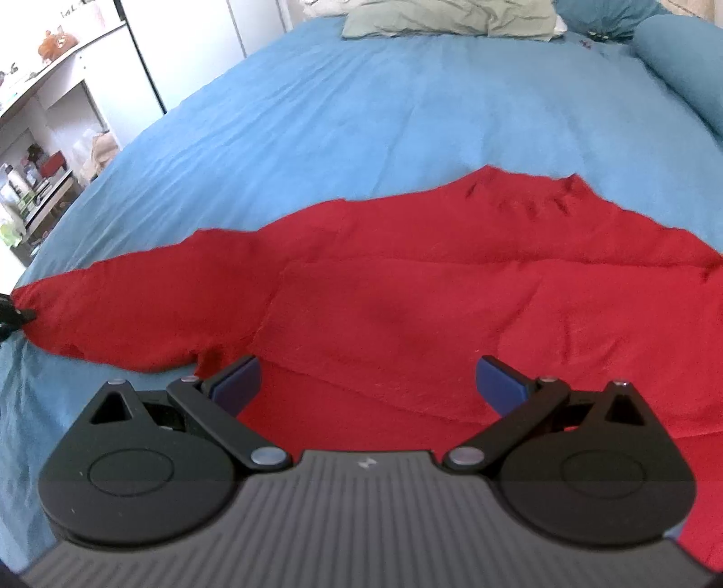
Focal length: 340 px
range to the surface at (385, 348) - 0.193m.
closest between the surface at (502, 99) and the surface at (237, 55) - The surface at (502, 99).
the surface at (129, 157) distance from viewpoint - 0.474m.
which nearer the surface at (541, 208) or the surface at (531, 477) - The surface at (531, 477).
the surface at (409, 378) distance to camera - 0.178m.
